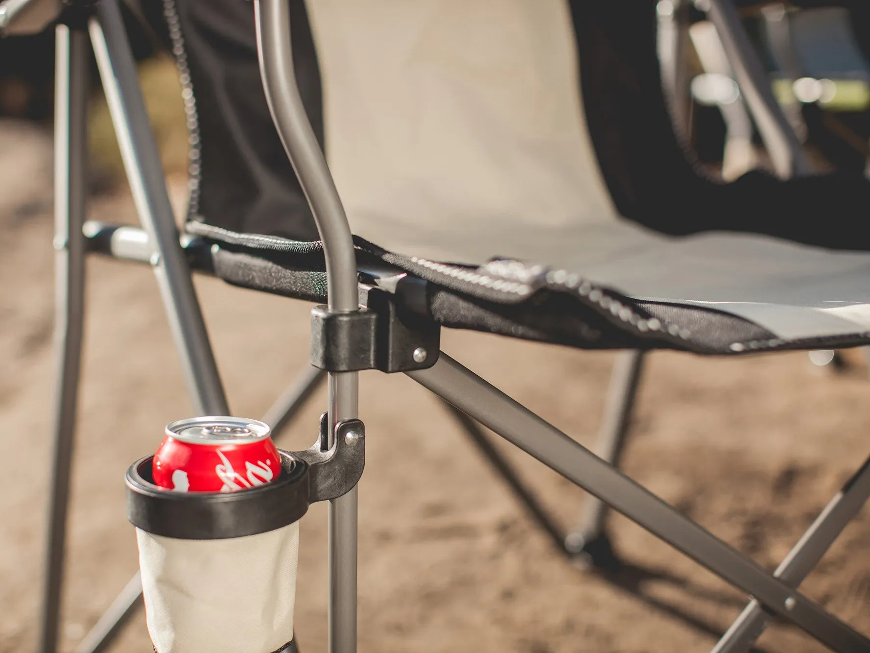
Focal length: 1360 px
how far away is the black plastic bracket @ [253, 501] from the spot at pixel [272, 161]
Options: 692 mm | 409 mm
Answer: 409 mm
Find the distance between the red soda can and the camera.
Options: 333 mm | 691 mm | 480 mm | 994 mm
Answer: 691 mm
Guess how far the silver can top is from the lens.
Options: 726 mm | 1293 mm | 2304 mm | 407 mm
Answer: 726 mm
